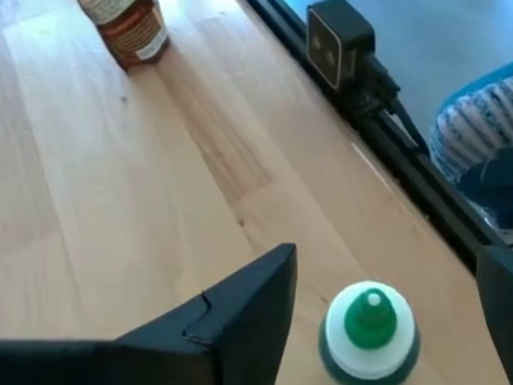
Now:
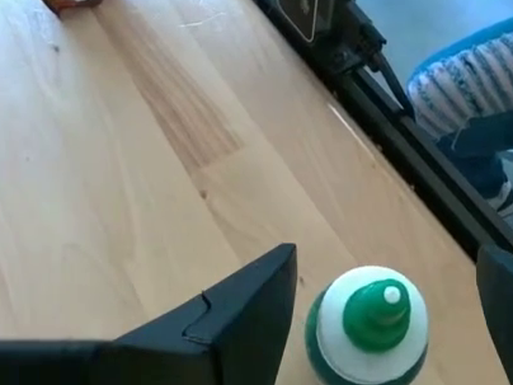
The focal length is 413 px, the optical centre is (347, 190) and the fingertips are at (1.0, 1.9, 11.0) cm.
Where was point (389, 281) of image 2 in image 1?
[373, 289]
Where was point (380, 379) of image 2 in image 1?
[379, 373]
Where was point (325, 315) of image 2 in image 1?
[330, 321]
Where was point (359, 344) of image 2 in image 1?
[358, 343]
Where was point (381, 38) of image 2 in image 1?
[395, 86]
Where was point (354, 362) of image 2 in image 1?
[356, 359]
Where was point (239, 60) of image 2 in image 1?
[274, 105]
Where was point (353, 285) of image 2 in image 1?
[352, 295]
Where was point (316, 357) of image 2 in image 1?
[327, 359]
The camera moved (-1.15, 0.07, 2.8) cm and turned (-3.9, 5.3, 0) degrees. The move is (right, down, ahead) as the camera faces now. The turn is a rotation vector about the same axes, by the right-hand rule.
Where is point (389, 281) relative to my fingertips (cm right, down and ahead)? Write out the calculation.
Match in image 1: (373, 289)
Lens distortion: small
Corrected for the turn = (373, 289) rotated by (3.9, -5.3, 0) degrees = (335, 260)
Shift in x = 335 - 389 = -54 px
Pixels from centre = 335 - 347 = -12 px
Depth = (focal length × move right - pixels from centre × move ahead) / shift = (413 × (-1.15) - (-12) × 2.8) / (-54) = (-474.95 - (-33.6)) / (-54) = -441.35 / (-54) = 8.2 cm
Right of the camera = (x - centre x) × depth / focal length = (389 - 347) × 8.2 / 413 = 0.8 cm
Down from the camera = (y - centre y) × depth / focal length = (281 - 190) × 8.2 / 413 = 1.8 cm
Offset = (right, down, depth) - fingertips = (0.8, 1.8, 8.2) - (1.0, 1.9, 11.0) = (-0.2, -0.1, -2.8) cm
Would closing now pinch that exact spot? maybe
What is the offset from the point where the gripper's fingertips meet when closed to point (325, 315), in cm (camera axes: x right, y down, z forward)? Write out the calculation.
Match in image 1: (330, 321)
Lens distortion: small
Corrected for the turn = (330, 321) rotated by (3.9, -5.3, 0) degrees = (292, 292)
Shift in x = 292 - 325 = -33 px
Pixels from centre = 292 - 347 = -55 px
Depth = (focal length × move right - pixels from centre × move ahead) / shift = (413 × (-1.15) - (-55) × 2.8) / (-33) = (-474.95 - (-154)) / (-33) = -320.95 / (-33) = 9.7 cm
Right of the camera = (x - centre x) × depth / focal length = (325 - 347) × 9.7 / 413 = -0.5 cm
Down from the camera = (y - centre y) × depth / focal length = (315 - 190) × 9.7 / 413 = 2.9 cm
Offset = (right, down, depth) - fingertips = (-0.5, 2.9, 9.7) - (1.0, 1.9, 11.0) = (-1.5, 1.0, -1.3) cm
Would closing now pinch that exact spot? yes
